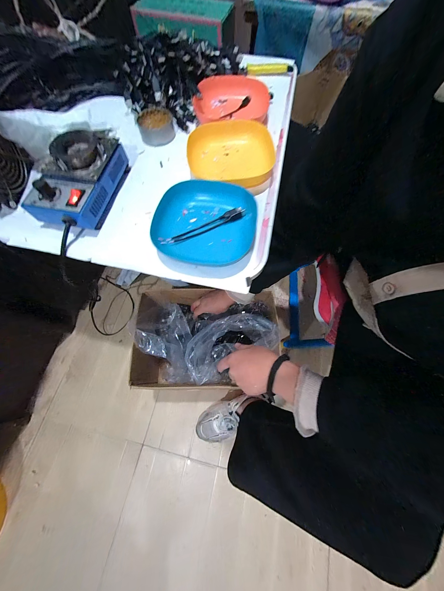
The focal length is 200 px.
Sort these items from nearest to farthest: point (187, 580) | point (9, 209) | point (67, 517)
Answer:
point (9, 209)
point (187, 580)
point (67, 517)

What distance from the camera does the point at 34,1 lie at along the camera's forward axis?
41.9cm

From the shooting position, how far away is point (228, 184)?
0.302m

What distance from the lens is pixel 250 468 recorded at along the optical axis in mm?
423

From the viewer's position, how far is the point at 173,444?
0.652m

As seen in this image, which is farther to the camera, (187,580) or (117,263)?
(187,580)

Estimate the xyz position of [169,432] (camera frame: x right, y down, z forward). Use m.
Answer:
(-0.172, 0.451, 0.665)

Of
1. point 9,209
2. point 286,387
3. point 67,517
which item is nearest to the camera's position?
point 286,387

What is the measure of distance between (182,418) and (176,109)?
83.8cm

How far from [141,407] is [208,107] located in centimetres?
84.9

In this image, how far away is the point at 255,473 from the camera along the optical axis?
402 millimetres

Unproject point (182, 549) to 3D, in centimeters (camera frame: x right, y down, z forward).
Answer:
(-10.7, 69.4, 55.1)

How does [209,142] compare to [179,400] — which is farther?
[179,400]

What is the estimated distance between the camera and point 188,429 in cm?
66.5

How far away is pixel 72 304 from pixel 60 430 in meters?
0.414

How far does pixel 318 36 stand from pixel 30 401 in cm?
143.6

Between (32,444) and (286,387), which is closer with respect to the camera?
(286,387)

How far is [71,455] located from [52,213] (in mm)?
756

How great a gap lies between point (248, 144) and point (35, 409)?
98.1 cm

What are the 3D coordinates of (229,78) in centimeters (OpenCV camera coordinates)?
(1.4, -43.0, 39.8)

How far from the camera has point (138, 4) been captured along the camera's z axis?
669 millimetres

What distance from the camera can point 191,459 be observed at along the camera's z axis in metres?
0.637

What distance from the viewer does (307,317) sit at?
2.536 feet
